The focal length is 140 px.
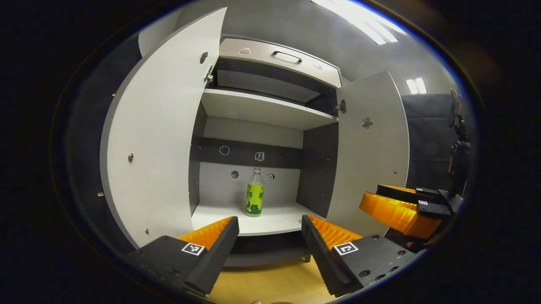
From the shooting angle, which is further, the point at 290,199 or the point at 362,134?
the point at 290,199

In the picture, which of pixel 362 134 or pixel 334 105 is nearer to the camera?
pixel 362 134

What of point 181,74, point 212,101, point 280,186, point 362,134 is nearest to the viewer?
point 181,74

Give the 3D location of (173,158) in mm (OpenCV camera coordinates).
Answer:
(-168, 8, 190)

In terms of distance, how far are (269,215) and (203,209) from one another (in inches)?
10.83

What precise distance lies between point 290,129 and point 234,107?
0.328 meters

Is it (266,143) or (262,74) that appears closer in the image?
(262,74)

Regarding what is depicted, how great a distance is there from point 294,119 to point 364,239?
518mm

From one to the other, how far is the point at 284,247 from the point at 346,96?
77.7cm

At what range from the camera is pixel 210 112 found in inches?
19.59

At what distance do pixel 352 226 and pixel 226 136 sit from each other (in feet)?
2.072

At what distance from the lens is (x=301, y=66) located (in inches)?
15.31

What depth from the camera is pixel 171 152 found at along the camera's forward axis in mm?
182

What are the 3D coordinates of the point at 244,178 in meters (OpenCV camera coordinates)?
(-0.115, 0.125, 0.602)

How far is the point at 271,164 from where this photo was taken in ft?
2.096

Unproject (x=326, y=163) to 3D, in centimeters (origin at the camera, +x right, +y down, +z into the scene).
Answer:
(22.4, 4.2, 50.0)

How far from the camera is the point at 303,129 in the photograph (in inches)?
26.47

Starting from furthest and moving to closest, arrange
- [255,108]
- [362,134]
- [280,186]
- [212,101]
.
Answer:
[280,186], [255,108], [212,101], [362,134]

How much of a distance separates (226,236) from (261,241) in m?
0.580

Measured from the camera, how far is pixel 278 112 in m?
0.464

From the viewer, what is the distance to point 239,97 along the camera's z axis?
359 millimetres

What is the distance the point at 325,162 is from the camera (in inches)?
20.18

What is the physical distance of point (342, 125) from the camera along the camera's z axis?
16.72 inches
